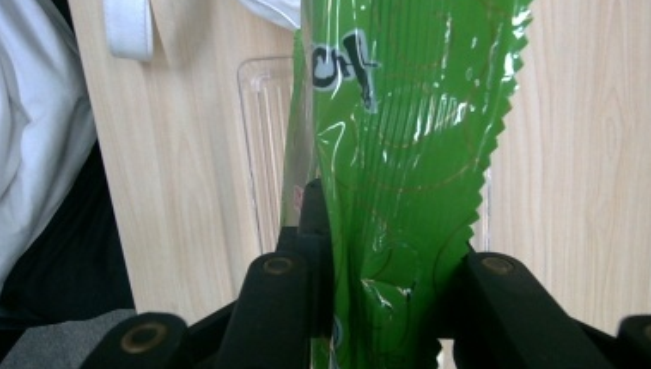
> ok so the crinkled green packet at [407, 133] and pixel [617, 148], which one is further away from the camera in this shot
pixel [617, 148]
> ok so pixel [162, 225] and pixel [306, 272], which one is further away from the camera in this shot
pixel [162, 225]
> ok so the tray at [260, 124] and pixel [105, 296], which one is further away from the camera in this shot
pixel [105, 296]
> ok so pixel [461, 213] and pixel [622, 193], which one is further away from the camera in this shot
pixel [622, 193]
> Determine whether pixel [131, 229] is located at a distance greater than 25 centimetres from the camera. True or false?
true
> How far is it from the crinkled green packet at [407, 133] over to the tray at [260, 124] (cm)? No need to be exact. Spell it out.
twenty-five centimetres
